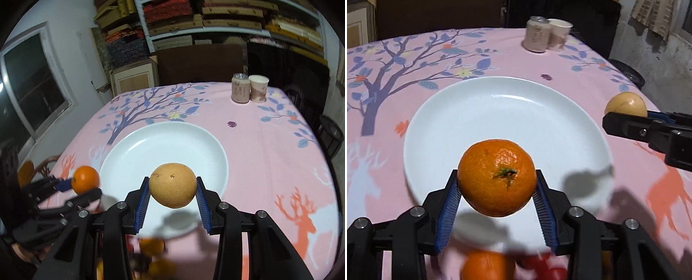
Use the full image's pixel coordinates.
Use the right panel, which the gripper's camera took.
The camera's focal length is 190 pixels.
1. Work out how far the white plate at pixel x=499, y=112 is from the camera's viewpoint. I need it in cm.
around 29.1 cm
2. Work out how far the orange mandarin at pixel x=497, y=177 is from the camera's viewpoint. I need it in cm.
around 9.3 cm
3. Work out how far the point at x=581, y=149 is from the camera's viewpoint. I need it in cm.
around 27.1 cm
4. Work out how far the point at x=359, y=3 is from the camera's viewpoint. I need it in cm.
around 63.8 cm
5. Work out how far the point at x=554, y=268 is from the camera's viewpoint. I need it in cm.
around 15.0 cm
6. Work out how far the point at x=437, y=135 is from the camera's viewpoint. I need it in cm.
around 23.3 cm
